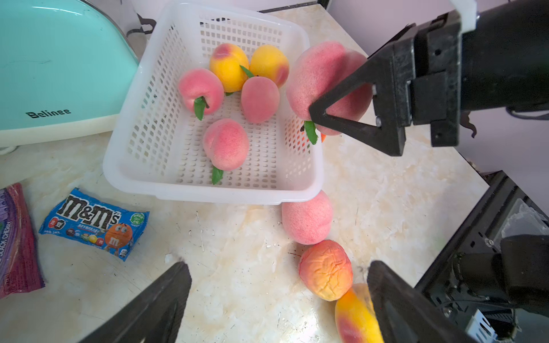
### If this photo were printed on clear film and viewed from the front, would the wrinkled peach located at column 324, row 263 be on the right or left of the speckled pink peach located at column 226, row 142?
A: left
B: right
B

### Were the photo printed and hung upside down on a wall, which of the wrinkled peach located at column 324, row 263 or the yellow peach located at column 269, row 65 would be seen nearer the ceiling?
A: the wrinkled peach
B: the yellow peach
A

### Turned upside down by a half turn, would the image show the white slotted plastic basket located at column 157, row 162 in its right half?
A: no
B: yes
B

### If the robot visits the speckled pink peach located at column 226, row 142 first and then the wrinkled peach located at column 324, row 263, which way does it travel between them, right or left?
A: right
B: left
A

